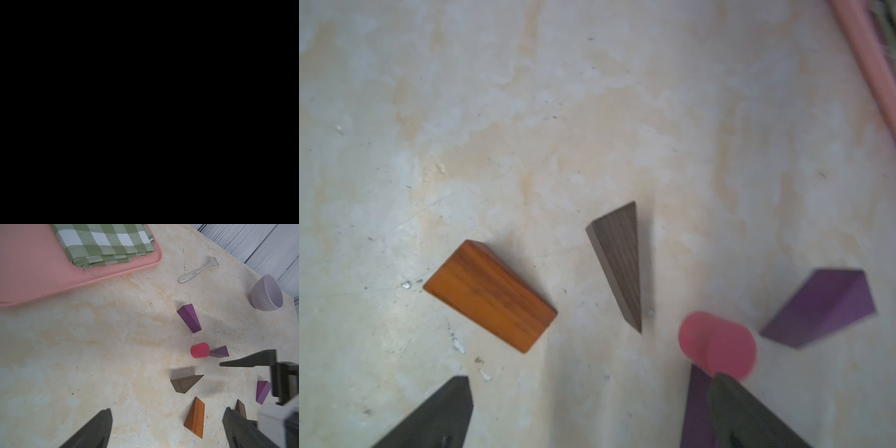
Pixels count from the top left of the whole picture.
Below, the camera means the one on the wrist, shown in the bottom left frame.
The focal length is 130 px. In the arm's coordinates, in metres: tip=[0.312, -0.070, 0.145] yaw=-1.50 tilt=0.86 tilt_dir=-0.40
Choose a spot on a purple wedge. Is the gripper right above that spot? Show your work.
Purple wedge: pixel (220, 352)
Going straight down, the gripper lands at: (127, 395)
Gap right in the picture ≈ 0.199 m
Gap up in the picture ≈ 0.081 m
Picture right, in the arm's axes = (cos(yaw), sin(yaw)) = (cos(-1.50), sin(-1.50)) = (0.071, -0.997)
Picture up, in the arm's axes = (-sin(yaw), cos(yaw)) = (0.997, 0.071)
Move = gap right × picture right + gap up × picture up = 0.199 × (0.071, -0.997) + 0.081 × (0.997, 0.071) = (0.095, -0.193) m
Goal = tip + move = (0.312, -0.070) + (0.095, -0.193) = (0.407, -0.263) m
Length of the move = √(0.095² + (-0.193)²) = 0.215 m
Lined up (within 0.02 m)? 0.215 ≥ 0.02, so no
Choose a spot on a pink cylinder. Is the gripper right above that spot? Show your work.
Pink cylinder: pixel (199, 349)
Going straight down, the gripper lands at: (127, 395)
Gap right in the picture ≈ 0.135 m
Gap up in the picture ≈ 0.080 m
Picture right, in the arm's axes = (cos(yaw), sin(yaw)) = (cos(-1.50), sin(-1.50)) = (0.071, -0.997)
Picture up, in the arm's axes = (-sin(yaw), cos(yaw)) = (0.997, 0.071)
Move = gap right × picture right + gap up × picture up = 0.135 × (0.071, -0.997) + 0.080 × (0.997, 0.071) = (0.089, -0.129) m
Goal = tip + move = (0.312, -0.070) + (0.089, -0.129) = (0.401, -0.199) m
Length of the move = √(0.089² + (-0.129)²) = 0.157 m
Lined up (within 0.02 m)? 0.157 ≥ 0.02, so no
